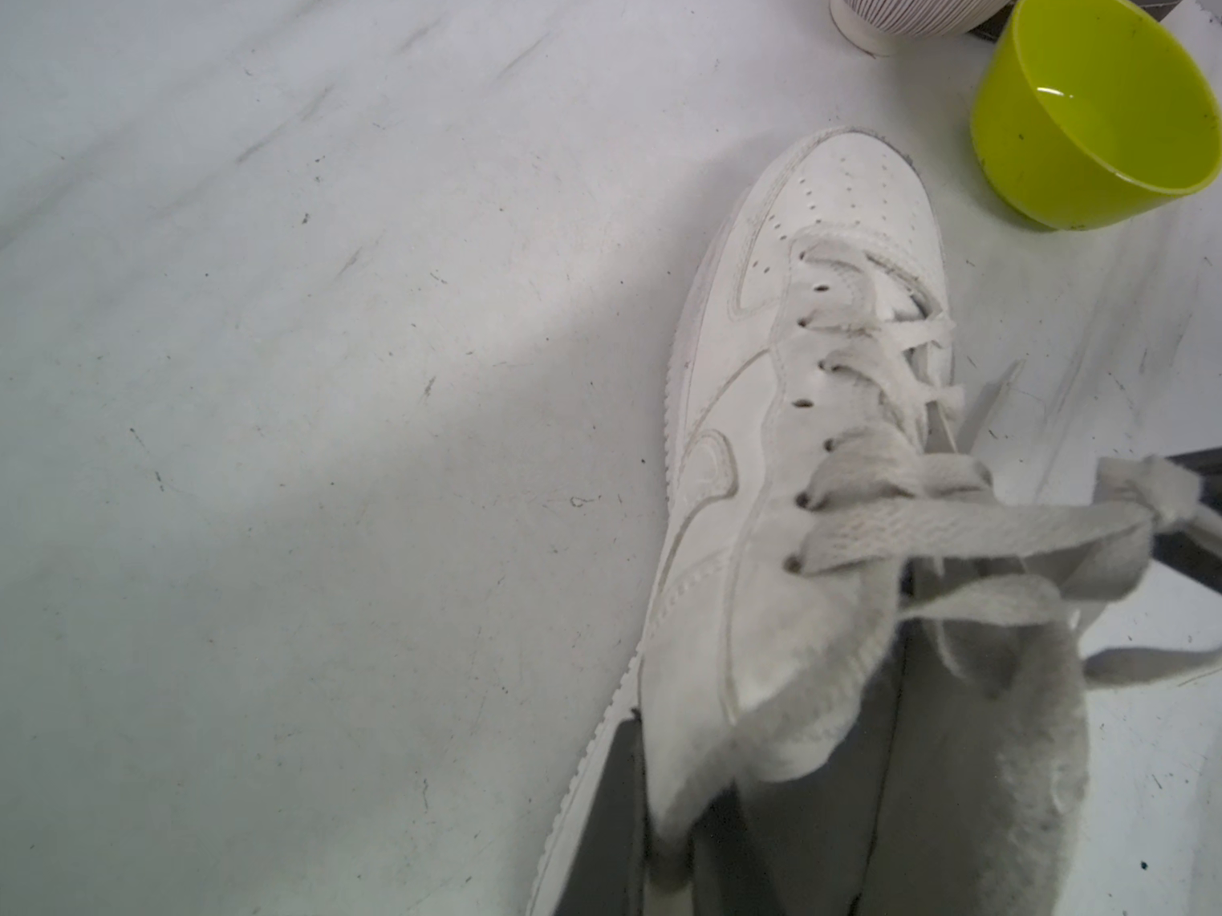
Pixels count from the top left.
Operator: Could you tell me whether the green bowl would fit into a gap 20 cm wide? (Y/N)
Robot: Y
